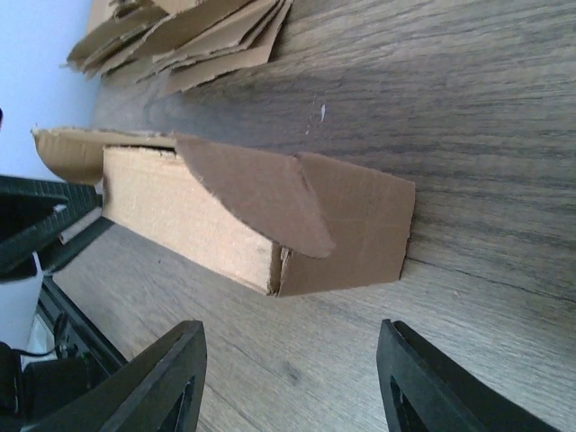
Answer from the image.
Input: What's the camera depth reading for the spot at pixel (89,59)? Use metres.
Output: It's 0.500 meters away.
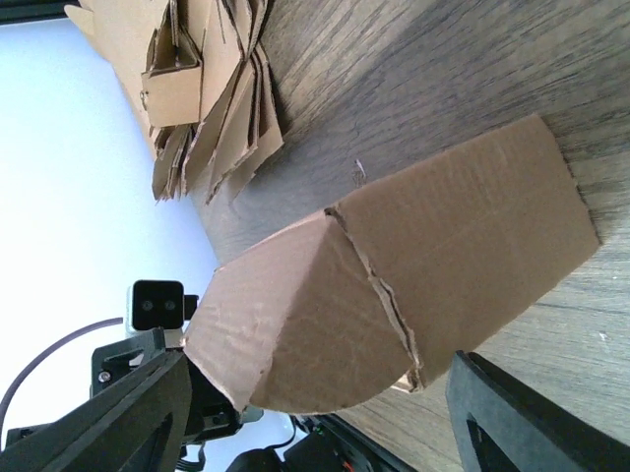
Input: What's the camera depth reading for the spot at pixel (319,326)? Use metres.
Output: It's 0.087 meters away.
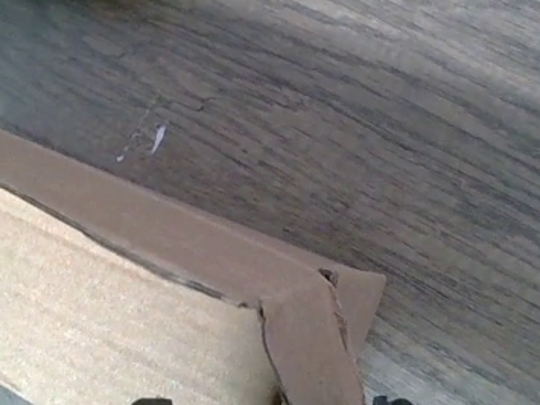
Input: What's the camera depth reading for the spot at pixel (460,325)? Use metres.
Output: It's 0.196 meters away.
